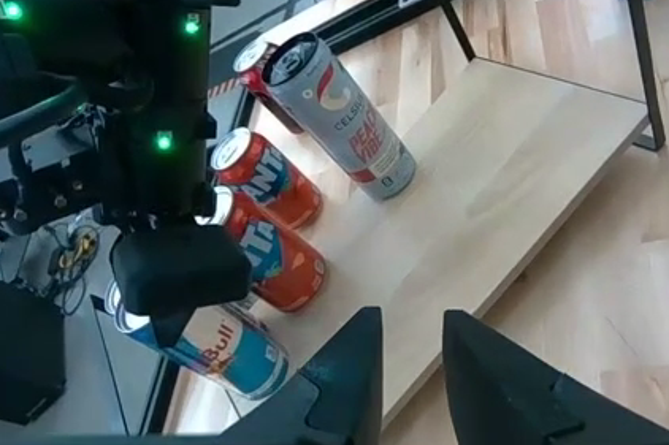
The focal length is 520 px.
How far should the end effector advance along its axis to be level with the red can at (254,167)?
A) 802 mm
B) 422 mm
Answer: B) 422 mm
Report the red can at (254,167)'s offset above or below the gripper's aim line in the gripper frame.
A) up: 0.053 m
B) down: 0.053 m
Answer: B) down: 0.053 m
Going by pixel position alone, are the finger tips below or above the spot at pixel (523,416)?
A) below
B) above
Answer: B) above
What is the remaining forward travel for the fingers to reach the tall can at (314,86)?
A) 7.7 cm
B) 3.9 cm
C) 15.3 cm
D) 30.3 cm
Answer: D) 30.3 cm
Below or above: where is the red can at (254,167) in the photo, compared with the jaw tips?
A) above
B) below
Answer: A) above
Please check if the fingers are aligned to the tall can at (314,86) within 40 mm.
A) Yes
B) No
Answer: B) No
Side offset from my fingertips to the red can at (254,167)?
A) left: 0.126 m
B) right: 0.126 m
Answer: A) left: 0.126 m
